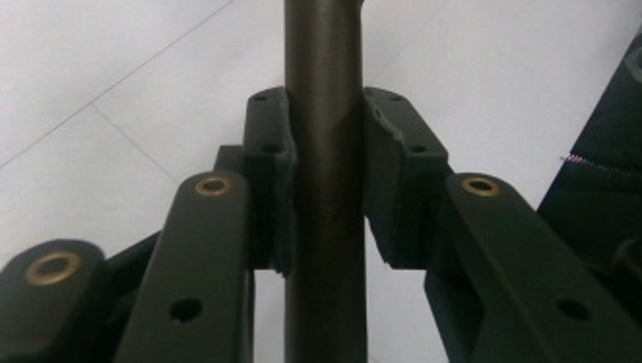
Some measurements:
Which is nearer to us in this shot, the spot at x=206, y=253 or the spot at x=598, y=237? Reply in plain English.
=> Between the spot at x=206, y=253 and the spot at x=598, y=237, the lens is nearest to the spot at x=206, y=253.
Guess how far the spot at x=270, y=251 is from the lens. In cm, please. Reply in plain English.
=> The distance between the camera and the spot at x=270, y=251 comes out to 8.6 cm.
Camera distance of the spot at x=249, y=253 in cm? Reply in plain English.
=> The spot at x=249, y=253 is at a depth of 6.6 cm.
Less than 10 cm from the camera: is that where the spot at x=449, y=37 is?
=> no
Next, the distance between the spot at x=449, y=37 and the spot at x=598, y=237. In cm, please. Reply in plain English.
=> The spot at x=598, y=237 lies at a distance from the spot at x=449, y=37 of about 13.7 cm.
What's the distance to the spot at x=474, y=284 from the camera position in cm? Reply in plain English.
=> The camera sees the spot at x=474, y=284 at a depth of 6.9 cm.
How far is the spot at x=474, y=284 to the spot at x=402, y=202 in cm? Reply in plain English.
=> The spot at x=402, y=202 lies at a distance from the spot at x=474, y=284 of about 2.3 cm.
Could you estimate how far the spot at x=402, y=202 is from the camera in cm? Reply in plain English.
=> The range from the camera to the spot at x=402, y=202 is 8.6 cm.
